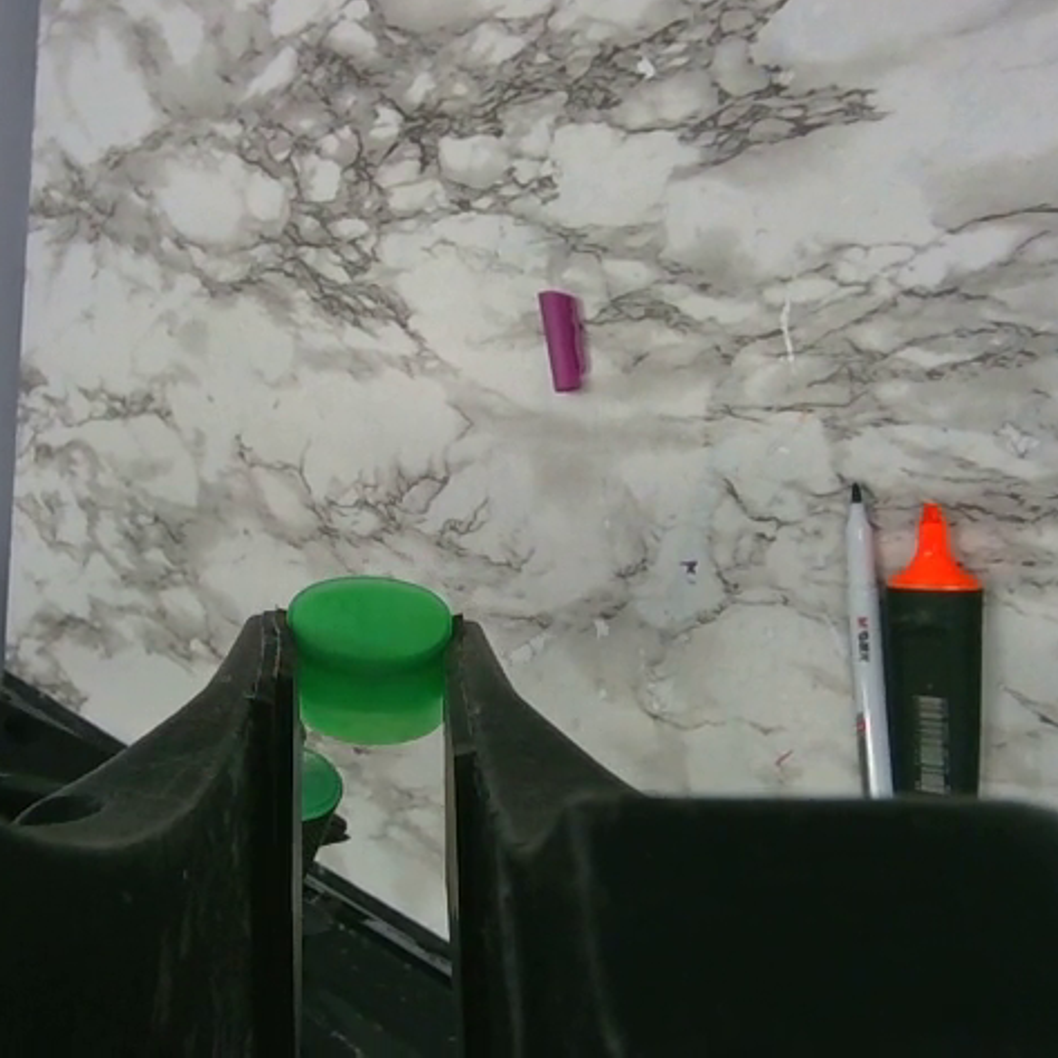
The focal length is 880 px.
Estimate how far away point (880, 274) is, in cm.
29.5
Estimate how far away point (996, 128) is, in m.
0.27
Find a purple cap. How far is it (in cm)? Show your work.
Position in the image: (555, 307)
Endpoints: (556, 291), (573, 391)
Size in pixels = √((573 - 556)² + (391 - 291)²) = 101 px
Physical size ≈ 4.1 cm
Depth = focal length × physical size / size in pixels = 880 × 4.1 / 101 = 35.7 cm
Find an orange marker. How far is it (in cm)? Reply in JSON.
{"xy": [933, 598], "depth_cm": 27.7}
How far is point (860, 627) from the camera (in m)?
0.30
